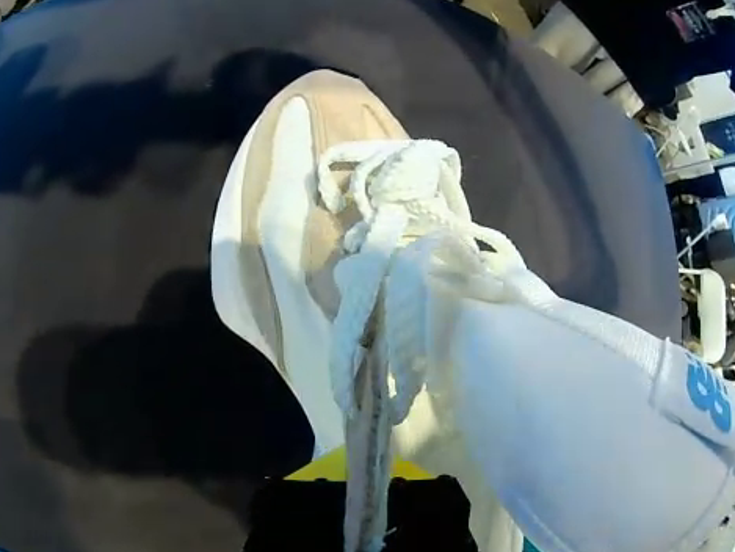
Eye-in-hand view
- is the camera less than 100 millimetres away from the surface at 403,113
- No.
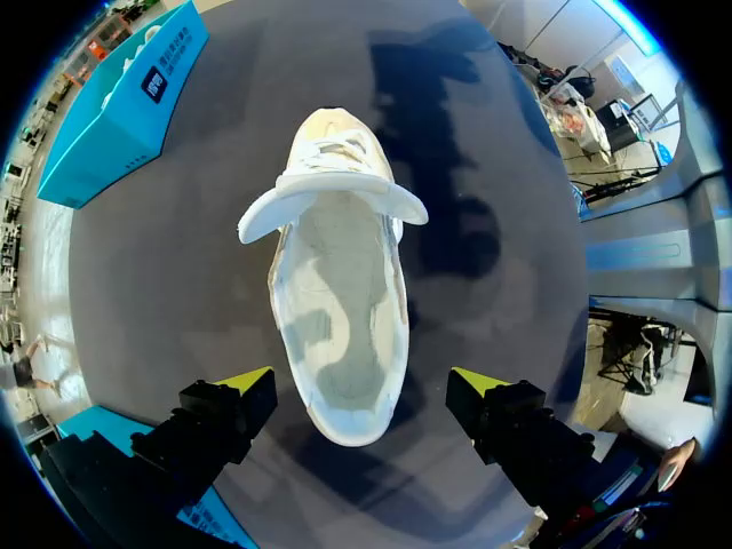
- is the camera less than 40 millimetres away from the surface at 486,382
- No.
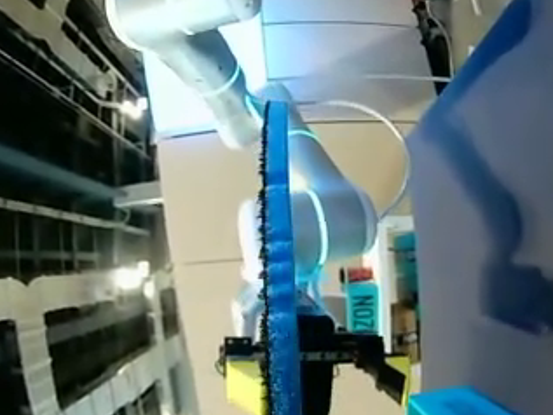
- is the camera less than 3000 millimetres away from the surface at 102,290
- No.
